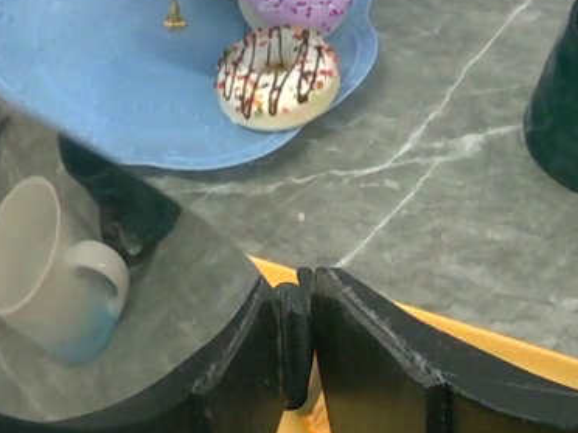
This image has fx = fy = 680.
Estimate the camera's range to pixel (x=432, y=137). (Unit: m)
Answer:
0.406 m
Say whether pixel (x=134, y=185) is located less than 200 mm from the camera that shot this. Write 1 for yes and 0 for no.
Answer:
0
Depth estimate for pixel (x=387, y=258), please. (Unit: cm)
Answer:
36.3 cm
